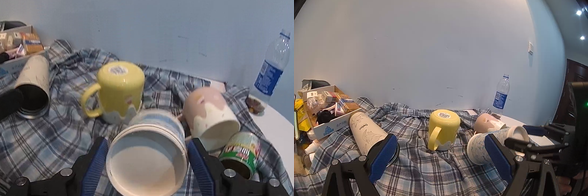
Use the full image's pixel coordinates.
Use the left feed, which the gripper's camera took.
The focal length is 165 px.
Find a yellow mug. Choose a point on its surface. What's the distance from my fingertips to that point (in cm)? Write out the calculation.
Where the fingertips would meet: pixel (147, 143), depth ~ 12.9 cm
Yellow mug: pixel (117, 90), depth ~ 25.5 cm
Forward = object depth - fingertip depth = 25.5 - 12.9 = 12.6 cm
Right of the fingertips ~ -4.5 cm
Down from the fingertips ~ -4.8 cm
Distance = sqrt(forward**2 + right**2 + down**2) = sqrt(12.6**2 + (-4.5)**2 + (-4.8)**2) = 14.2 cm
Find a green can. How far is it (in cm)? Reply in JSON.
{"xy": [243, 155], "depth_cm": 19.0}
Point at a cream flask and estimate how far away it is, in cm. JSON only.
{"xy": [34, 90], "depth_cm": 28.1}
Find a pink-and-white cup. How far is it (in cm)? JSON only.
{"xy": [211, 117], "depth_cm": 23.3}
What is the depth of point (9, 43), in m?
0.37
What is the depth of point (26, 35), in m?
0.37
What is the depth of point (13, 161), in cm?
18.9
